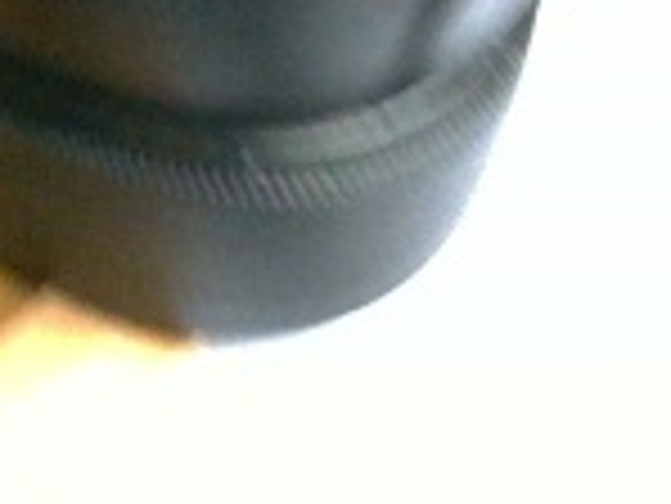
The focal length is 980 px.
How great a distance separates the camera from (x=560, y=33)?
18.4cm

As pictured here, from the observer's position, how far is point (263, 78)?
0.102 meters

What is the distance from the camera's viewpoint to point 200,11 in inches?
3.65

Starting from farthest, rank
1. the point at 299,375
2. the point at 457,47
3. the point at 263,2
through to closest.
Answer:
the point at 299,375
the point at 457,47
the point at 263,2

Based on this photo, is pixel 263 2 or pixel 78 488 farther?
pixel 78 488

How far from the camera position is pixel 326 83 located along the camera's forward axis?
105mm

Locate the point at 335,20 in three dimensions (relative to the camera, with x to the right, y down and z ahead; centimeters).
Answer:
(0.0, -2.3, 9.7)

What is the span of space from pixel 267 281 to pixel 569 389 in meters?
0.050

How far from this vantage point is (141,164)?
109 mm

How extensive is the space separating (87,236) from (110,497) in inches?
1.35

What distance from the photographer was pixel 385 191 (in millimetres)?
121

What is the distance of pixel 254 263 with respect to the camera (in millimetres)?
123

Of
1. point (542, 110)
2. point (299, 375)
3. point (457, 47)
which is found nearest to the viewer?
point (457, 47)

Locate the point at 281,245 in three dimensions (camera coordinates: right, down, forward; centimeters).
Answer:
(-0.7, -0.1, 12.1)

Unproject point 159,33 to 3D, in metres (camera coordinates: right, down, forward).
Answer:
(-0.018, -0.022, 0.096)

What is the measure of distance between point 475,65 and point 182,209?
0.039 meters

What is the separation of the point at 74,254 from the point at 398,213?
0.139ft

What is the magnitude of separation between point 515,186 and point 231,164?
0.068m

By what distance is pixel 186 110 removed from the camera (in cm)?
10.5

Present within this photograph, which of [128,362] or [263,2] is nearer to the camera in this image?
[263,2]

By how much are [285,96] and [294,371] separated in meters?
0.049

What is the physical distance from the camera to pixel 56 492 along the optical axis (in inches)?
4.93

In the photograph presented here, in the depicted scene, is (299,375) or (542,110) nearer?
(299,375)
